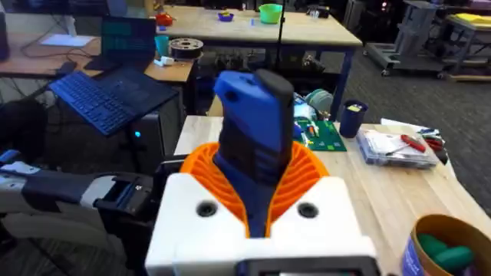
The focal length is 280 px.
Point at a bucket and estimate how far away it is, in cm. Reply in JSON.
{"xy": [268, 16], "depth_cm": 238.6}
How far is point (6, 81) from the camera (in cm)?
222.0
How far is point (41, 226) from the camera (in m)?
0.429
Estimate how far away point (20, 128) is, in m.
1.404
